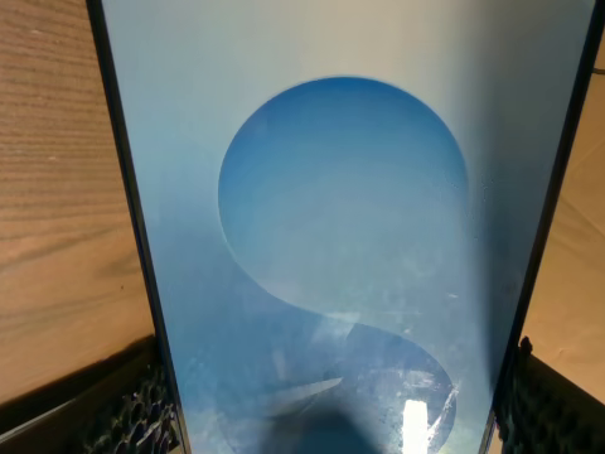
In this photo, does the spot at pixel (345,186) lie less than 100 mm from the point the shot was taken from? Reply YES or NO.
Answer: YES
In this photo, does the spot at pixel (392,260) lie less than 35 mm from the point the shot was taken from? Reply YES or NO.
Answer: NO
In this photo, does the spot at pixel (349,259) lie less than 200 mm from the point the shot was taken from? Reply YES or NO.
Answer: YES
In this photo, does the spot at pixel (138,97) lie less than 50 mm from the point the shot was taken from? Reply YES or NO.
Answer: NO
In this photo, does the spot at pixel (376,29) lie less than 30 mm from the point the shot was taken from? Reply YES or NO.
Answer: NO
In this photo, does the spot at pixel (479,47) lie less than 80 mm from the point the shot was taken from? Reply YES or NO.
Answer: YES
